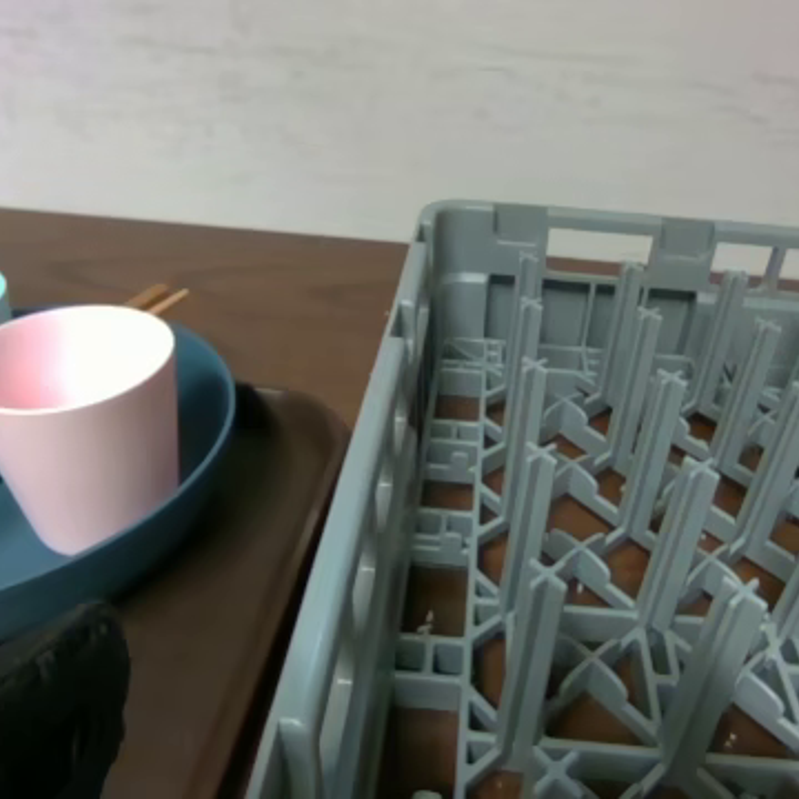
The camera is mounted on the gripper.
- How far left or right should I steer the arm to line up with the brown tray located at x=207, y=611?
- 3.9 in to the left
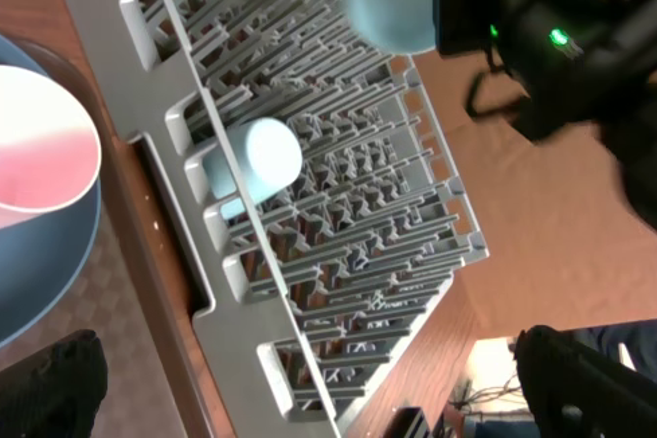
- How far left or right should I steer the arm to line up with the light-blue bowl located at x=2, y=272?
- 7.1 in to the left
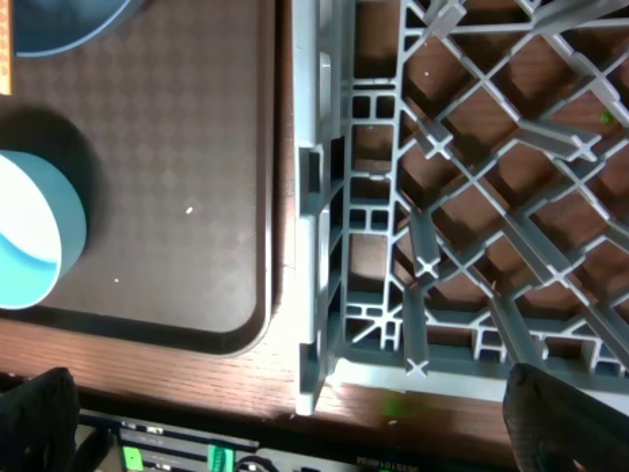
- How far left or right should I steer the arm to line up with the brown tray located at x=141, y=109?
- 3.8 in to the left
